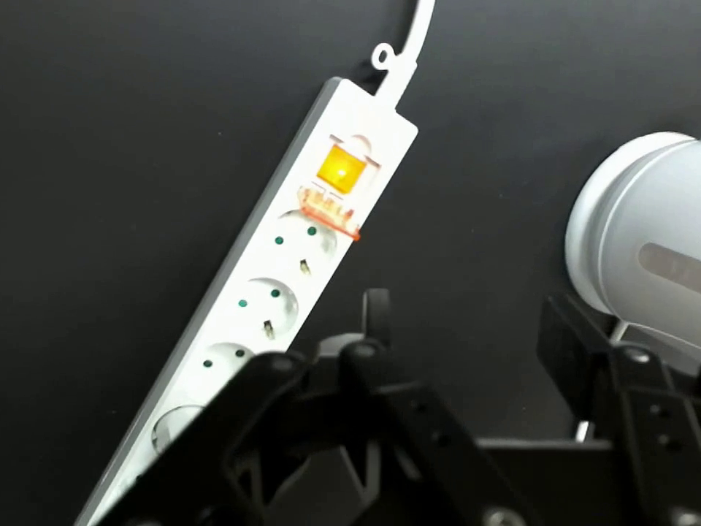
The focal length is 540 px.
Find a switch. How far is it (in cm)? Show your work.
Position in the image: (342, 169)
Edge pixels: (324, 160), (358, 180)
Size in the image = sqrt((358 - 324)^2 + (180 - 160)^2) = 39 px
Real size ≈ 2.0 cm
Depth = focal length * real size / size in the image = 540 * 2.0 / 39 = 27.7 cm
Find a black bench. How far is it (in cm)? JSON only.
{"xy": [49, 219], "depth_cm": 28.1}
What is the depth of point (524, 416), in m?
0.425
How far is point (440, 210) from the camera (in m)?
0.344
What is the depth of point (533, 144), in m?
0.348
